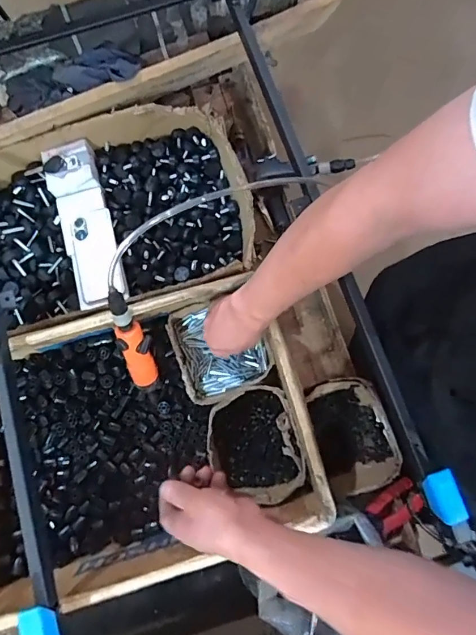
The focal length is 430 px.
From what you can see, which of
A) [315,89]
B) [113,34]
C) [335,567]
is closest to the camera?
[335,567]

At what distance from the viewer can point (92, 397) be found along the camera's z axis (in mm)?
735

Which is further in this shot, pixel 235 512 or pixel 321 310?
pixel 321 310

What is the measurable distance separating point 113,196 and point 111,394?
354 millimetres

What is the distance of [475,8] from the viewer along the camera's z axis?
79.8 centimetres

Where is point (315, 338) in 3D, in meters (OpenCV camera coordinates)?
(0.144, 0.034, 0.835)

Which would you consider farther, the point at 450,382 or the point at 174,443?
the point at 174,443

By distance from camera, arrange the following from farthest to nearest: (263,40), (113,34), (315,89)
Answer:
(315,89) > (263,40) > (113,34)

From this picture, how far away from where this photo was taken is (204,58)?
0.687m

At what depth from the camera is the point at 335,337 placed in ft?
2.688

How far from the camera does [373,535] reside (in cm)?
61.7

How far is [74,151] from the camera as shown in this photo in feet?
2.336

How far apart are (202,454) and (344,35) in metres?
1.087

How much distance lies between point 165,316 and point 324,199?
385 millimetres

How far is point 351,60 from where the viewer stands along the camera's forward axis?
1.123 meters

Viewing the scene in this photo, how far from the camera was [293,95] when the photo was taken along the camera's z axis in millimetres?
1474

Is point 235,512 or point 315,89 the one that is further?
point 315,89

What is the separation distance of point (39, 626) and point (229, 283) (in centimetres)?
45.3

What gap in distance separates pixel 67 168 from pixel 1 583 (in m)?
0.657

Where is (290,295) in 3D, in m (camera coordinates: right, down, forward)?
(0.062, -0.031, 0.528)

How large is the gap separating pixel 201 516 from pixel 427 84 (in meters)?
1.168

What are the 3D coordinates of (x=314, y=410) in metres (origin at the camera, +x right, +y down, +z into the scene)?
(0.134, 0.158, 0.804)

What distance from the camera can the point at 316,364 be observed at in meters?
0.856
